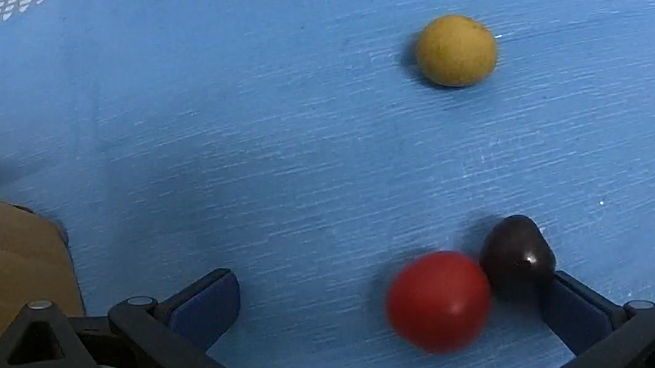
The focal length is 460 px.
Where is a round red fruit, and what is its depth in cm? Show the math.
Location: (438, 303)
Opposite edges: (417, 346), (463, 255)
Span in the image = sqrt((463 - 417)**2 + (346 - 255)**2) = 102 px
Actual span ~ 3.0 cm
Depth = focal length * actual span / span in the image = 460 * 3.0 / 102 = 13.5 cm
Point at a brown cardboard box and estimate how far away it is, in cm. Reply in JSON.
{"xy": [21, 247], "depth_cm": 11.9}
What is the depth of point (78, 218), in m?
0.15
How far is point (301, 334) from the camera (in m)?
0.14
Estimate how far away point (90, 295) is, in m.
0.14
